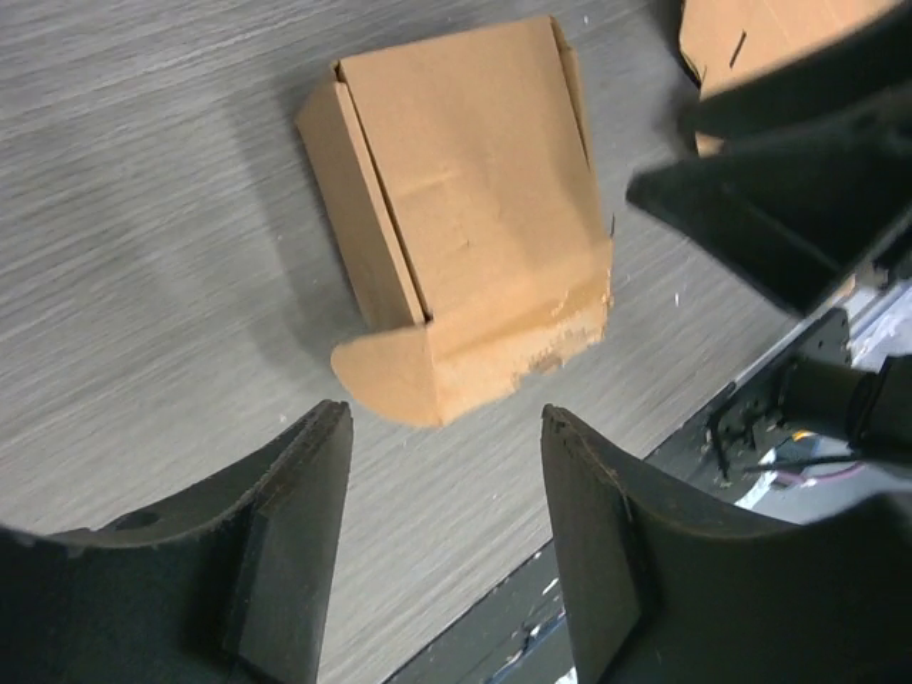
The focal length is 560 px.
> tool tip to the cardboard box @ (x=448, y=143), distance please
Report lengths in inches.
4.8 inches.
